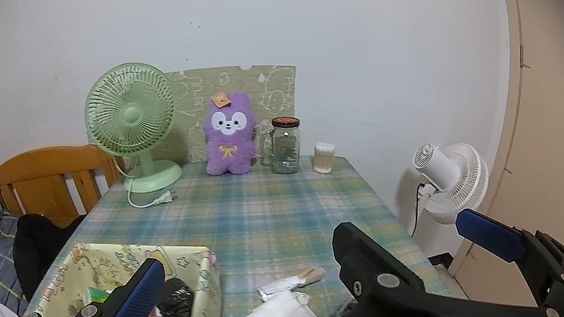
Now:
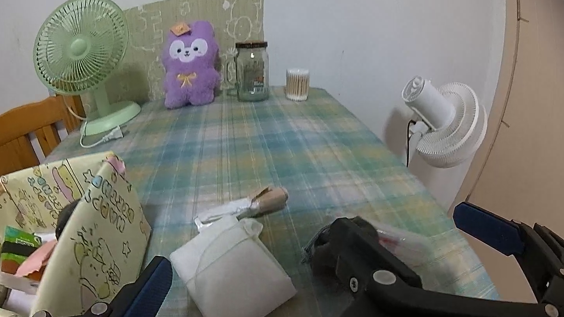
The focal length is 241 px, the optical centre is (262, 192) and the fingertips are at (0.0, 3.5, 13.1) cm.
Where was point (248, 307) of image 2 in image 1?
out of view
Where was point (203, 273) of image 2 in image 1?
out of view
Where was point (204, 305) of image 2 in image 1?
out of view
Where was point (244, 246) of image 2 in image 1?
[299, 312]
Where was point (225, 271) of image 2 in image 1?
out of view
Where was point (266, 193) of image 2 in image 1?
[311, 272]
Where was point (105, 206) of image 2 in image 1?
[210, 290]
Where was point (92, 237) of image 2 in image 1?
[207, 313]
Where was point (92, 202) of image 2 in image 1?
[205, 290]
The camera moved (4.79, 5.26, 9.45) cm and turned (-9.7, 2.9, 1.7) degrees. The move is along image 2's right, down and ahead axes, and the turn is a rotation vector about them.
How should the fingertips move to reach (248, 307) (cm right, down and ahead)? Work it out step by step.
In image 1: out of view, so can't triangulate
Estimated depth ≈ 16.1 cm
Right of the camera ≈ -1.0 cm
Down from the camera ≈ 8.3 cm
From the fingertips = (right, down, depth) - fingertips = (-1.0, 8.3, 16.1) - (0.0, 3.5, 13.1) = (-1.0, 4.8, 3.0) cm
Between the fingers? no
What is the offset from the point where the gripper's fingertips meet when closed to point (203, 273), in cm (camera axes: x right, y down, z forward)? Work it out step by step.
In image 1: out of view, so can't triangulate
Estimated depth ≈ 17.4 cm
Right of the camera ≈ -4.5 cm
Down from the camera ≈ 6.2 cm
From the fingertips = (right, down, depth) - fingertips = (-4.5, 6.2, 17.4) - (0.0, 3.5, 13.1) = (-4.5, 2.7, 4.3) cm
Between the fingers? no
